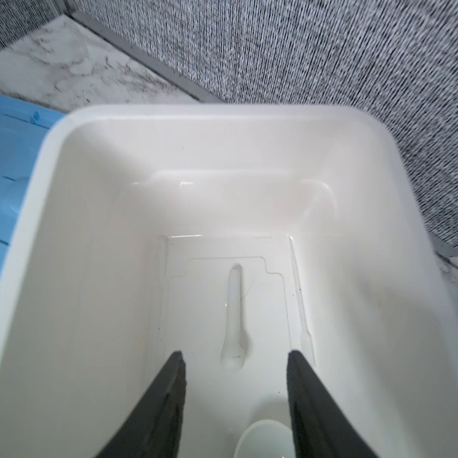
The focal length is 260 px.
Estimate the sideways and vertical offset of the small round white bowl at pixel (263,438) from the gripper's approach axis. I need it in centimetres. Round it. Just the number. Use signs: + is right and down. (3, 20)
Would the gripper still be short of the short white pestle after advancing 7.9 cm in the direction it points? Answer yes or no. yes
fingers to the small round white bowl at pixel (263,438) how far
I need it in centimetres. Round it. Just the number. 22
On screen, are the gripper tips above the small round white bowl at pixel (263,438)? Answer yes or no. yes
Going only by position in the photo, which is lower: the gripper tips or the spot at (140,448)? the spot at (140,448)
